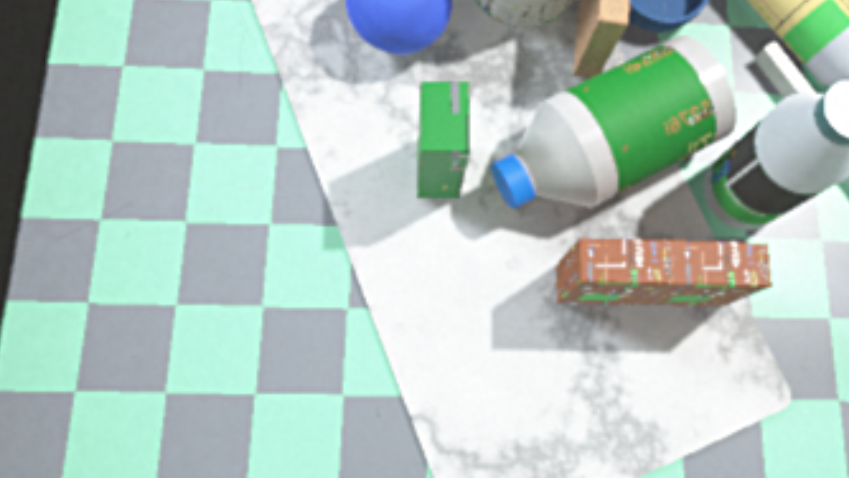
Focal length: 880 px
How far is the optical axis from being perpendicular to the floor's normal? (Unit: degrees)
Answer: 78°
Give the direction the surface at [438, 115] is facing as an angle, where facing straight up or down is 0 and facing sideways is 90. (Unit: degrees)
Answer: 0°
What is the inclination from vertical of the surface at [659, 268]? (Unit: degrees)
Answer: 89°
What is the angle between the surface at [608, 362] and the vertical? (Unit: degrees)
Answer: 90°
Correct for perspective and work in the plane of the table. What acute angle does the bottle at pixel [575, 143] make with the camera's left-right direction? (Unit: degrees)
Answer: 27°
